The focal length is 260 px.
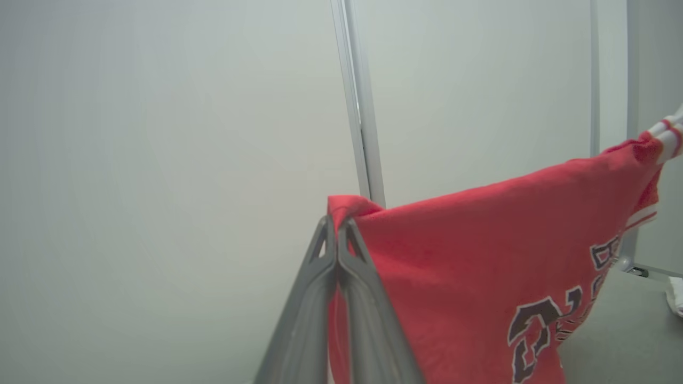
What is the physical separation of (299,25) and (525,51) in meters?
0.767

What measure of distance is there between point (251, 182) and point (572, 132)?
1.206 meters

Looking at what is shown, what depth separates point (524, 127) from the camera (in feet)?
2.953

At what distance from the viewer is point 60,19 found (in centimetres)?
44.1

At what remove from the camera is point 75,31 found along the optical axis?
45.3 cm

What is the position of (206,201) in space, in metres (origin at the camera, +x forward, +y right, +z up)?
(0.579, -0.302, 0.003)

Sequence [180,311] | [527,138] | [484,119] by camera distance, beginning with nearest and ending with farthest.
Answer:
[180,311] → [484,119] → [527,138]

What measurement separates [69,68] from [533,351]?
811 millimetres

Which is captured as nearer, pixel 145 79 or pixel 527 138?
pixel 145 79

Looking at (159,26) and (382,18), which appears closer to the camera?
(159,26)

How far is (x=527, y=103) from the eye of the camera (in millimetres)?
890

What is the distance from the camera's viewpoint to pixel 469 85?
2.603 ft

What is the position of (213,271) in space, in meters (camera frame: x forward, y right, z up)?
(0.601, -0.297, -0.160)

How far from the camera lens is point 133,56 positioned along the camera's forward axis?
0.495 meters

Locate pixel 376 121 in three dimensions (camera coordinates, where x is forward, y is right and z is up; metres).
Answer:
(0.705, 0.094, 0.222)

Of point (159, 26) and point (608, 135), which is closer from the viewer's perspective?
point (159, 26)

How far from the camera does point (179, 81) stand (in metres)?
0.531

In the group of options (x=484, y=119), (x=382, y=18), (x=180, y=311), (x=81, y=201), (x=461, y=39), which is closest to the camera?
(x=81, y=201)

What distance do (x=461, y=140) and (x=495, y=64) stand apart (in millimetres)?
271

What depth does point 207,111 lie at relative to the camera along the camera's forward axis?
1.829 ft

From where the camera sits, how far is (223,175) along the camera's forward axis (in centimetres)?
58.6

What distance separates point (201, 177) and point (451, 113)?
708 millimetres

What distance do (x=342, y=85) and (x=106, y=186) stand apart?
1.855 ft
